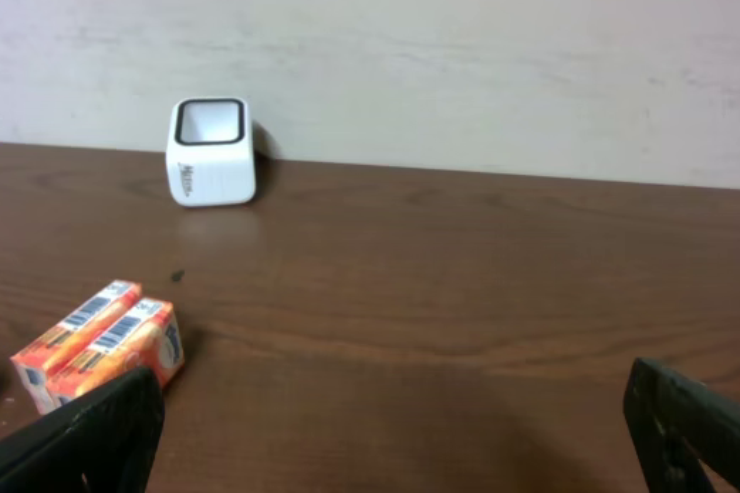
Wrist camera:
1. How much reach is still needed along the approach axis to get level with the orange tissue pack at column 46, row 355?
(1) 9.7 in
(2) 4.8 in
(2)
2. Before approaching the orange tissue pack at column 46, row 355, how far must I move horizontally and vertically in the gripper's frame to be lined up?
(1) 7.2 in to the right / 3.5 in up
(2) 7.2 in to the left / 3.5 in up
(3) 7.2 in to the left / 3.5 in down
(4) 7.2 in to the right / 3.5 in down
(3)
